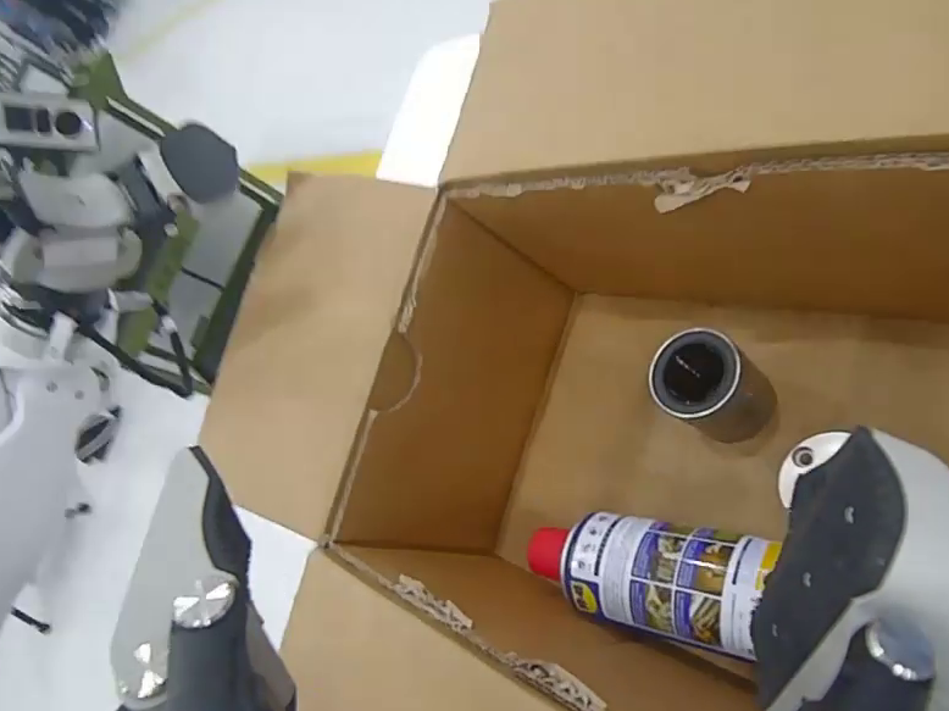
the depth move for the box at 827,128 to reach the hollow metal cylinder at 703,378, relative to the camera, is farther
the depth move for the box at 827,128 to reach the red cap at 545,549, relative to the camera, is farther
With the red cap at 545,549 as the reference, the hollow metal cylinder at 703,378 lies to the right in the picture.
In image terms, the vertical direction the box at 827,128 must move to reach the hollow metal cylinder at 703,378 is down.
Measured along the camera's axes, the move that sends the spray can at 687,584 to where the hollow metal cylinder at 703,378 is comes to 1.8 centimeters right, 10.9 centimeters up and 3.3 centimeters forward.
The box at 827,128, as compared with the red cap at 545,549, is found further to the right in the image.
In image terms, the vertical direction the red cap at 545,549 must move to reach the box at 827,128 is up.
